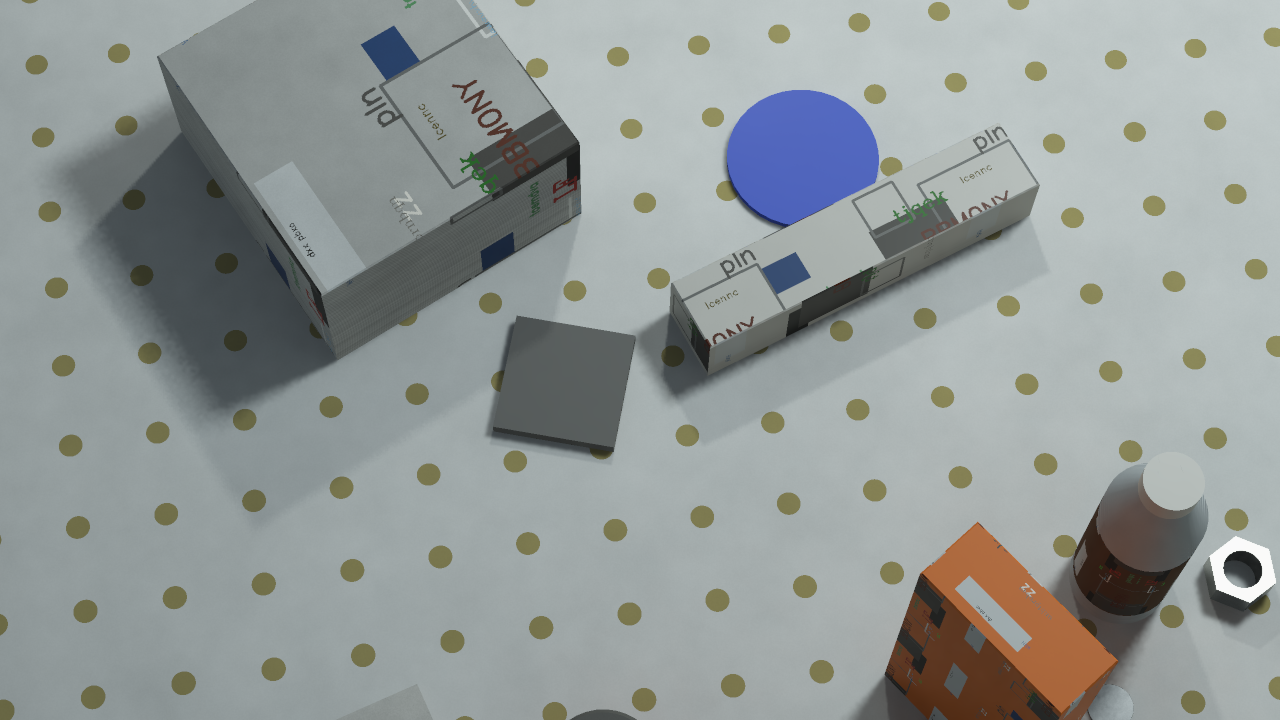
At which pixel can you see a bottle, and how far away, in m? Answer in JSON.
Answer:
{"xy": [1140, 538], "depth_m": 1.303}

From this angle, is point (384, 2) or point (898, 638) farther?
point (384, 2)

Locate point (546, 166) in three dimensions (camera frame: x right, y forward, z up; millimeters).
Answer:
(-50, 1414, 103)

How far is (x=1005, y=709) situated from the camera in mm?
1269

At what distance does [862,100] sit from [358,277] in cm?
32.6

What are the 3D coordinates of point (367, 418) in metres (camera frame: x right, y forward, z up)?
(-0.149, 1.449, -0.032)

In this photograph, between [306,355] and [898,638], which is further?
[306,355]

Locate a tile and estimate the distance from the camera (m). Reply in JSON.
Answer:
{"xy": [564, 383], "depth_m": 1.450}

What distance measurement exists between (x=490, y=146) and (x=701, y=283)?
136 millimetres

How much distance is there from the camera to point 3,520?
142.5 cm

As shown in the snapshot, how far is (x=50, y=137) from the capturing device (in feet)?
4.96

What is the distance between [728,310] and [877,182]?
0.372 feet

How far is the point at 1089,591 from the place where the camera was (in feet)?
4.55

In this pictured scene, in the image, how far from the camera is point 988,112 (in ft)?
5.00

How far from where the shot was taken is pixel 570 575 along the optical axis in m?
1.42

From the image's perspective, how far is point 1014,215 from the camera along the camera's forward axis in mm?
1485

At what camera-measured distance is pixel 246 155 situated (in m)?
1.41

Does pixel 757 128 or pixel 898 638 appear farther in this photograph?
pixel 757 128

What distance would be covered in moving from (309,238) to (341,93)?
0.284 ft
